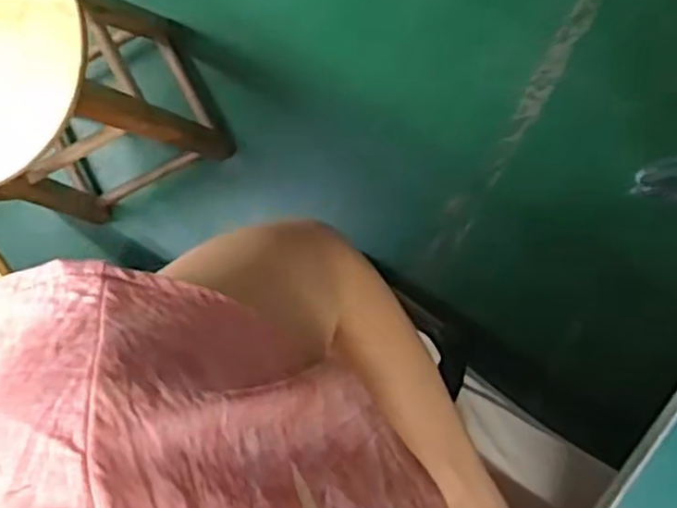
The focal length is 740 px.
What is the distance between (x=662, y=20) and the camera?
3.915 ft

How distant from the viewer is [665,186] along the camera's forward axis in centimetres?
109.1

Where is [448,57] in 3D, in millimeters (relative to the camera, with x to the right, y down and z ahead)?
(174, -311, 1149)

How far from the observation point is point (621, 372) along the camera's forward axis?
1.11 metres

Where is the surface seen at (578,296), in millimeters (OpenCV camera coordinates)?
(375, 66, 1144)

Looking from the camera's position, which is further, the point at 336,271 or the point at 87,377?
the point at 336,271

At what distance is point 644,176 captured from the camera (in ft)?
3.73

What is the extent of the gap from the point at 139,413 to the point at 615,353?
104.0 centimetres

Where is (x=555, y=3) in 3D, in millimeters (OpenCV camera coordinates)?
(339, -392, 1128)

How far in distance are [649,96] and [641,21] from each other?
13.2 centimetres

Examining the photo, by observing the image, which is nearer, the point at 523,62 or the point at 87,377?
the point at 87,377

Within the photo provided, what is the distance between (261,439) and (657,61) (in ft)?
3.85

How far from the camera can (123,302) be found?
0.778ft

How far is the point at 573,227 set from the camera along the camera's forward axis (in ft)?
3.86

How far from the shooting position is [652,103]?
1.19 meters

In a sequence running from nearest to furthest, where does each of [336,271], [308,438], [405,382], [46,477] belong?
1. [46,477]
2. [308,438]
3. [336,271]
4. [405,382]

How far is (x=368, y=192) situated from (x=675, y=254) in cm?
48.4

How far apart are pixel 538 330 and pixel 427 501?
0.90m

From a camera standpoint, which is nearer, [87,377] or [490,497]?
[87,377]

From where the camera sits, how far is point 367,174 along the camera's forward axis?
1.22m

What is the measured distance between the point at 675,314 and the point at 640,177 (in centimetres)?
22.3

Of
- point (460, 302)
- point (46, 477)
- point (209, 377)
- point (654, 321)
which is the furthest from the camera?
point (460, 302)

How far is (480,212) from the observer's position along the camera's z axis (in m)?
1.17
